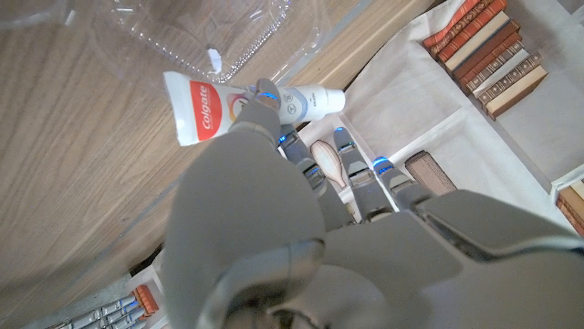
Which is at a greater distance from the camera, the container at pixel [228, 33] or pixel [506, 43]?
pixel [506, 43]
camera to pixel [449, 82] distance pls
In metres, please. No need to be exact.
0.37
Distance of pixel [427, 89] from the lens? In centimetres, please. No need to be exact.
38
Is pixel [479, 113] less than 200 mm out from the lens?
no
